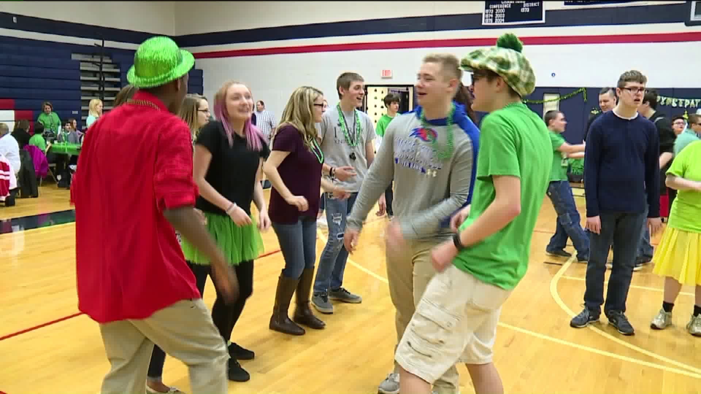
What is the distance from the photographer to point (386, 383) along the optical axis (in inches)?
128

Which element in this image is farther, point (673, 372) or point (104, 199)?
point (673, 372)

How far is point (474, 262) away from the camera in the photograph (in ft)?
6.91

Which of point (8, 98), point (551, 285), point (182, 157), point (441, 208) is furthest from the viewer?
point (8, 98)

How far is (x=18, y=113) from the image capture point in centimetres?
1341

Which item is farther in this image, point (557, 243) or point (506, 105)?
point (557, 243)

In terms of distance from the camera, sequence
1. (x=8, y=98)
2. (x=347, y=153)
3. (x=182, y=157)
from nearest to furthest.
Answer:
(x=182, y=157), (x=347, y=153), (x=8, y=98)

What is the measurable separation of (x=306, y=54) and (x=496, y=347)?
13020 mm

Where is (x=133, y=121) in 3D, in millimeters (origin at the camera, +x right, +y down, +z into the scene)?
(-740, -258, 2006)

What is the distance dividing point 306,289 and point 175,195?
2.41 metres

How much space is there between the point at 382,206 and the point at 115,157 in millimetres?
2914

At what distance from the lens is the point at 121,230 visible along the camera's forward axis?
201 centimetres

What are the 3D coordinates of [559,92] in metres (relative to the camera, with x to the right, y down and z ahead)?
(4.45, -2.23, 12.55)

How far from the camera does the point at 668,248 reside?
4.31 meters

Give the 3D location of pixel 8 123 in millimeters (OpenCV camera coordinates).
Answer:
(-7560, -1625, 13008)

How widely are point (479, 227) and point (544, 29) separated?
1171 cm

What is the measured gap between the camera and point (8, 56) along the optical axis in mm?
13555

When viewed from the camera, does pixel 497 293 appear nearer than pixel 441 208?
Yes

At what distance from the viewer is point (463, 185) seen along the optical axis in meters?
2.67

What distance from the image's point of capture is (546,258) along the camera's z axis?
21.8ft

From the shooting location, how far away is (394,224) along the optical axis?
8.87 ft

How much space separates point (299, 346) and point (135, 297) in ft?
6.74

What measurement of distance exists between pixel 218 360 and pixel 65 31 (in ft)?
36.7
